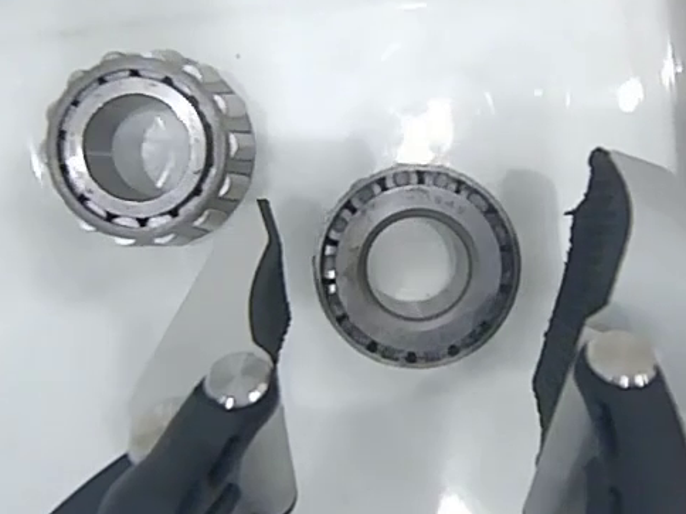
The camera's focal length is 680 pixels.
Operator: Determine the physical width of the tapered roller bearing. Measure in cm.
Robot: 3.8 centimeters
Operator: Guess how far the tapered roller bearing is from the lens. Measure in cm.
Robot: 13.5 centimeters
